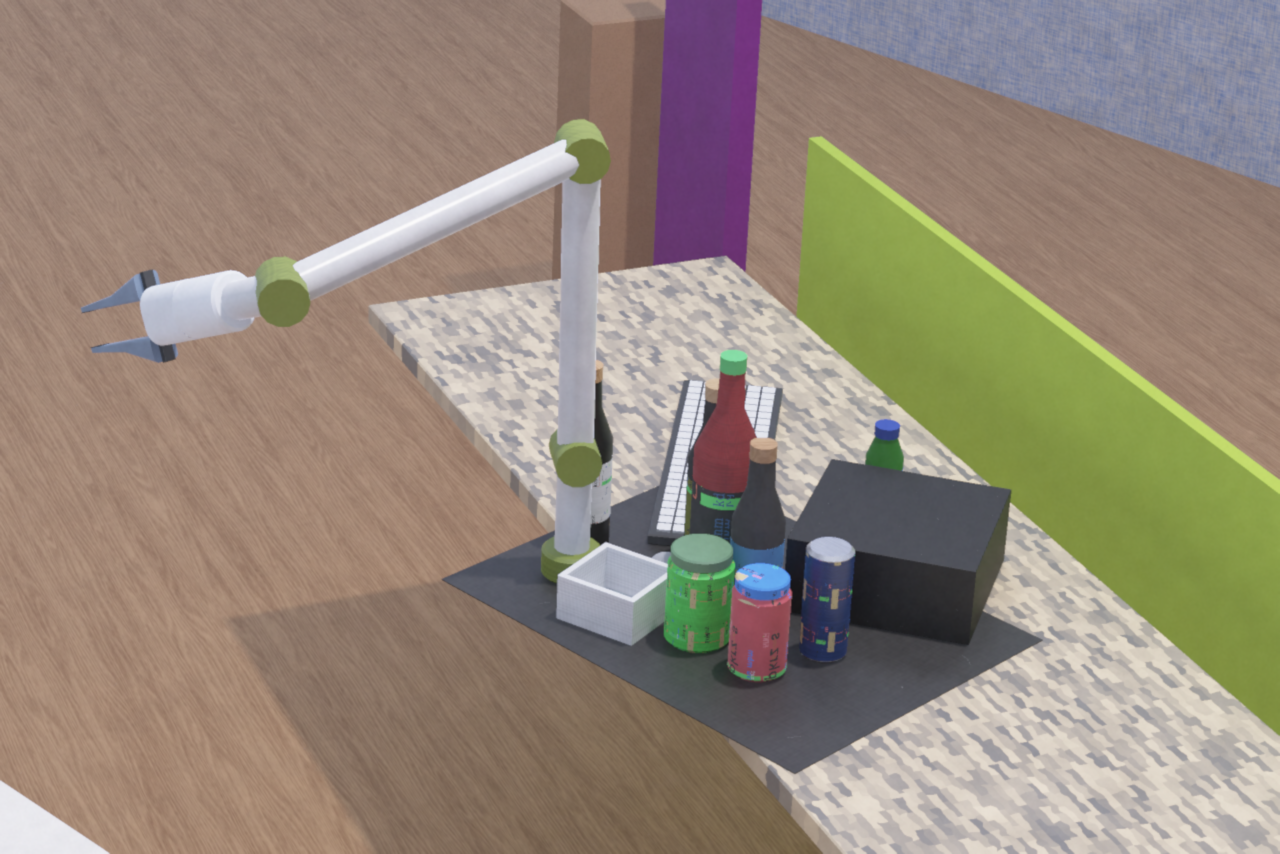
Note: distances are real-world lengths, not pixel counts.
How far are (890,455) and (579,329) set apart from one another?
45.5 centimetres

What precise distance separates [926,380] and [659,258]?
82.9cm

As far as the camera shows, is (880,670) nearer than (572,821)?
Yes

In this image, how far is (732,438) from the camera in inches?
132.98

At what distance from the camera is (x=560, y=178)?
10.697 ft

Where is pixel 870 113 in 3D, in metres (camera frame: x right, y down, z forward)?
(0.512, -0.697, 6.781)

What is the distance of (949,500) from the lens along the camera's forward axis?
3.521 metres

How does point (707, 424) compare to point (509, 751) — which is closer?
point (707, 424)

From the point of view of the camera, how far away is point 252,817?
164.57 inches

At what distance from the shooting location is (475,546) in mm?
4902

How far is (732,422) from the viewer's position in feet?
11.079

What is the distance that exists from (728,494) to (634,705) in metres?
1.144

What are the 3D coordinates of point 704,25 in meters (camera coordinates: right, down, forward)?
(0.097, -0.604, 4.591)

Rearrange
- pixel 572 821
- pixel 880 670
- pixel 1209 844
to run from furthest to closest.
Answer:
pixel 572 821 > pixel 880 670 > pixel 1209 844

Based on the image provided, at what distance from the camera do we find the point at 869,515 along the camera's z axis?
3.480 meters

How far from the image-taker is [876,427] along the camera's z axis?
359.8cm

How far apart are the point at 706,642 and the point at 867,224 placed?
3.470 ft
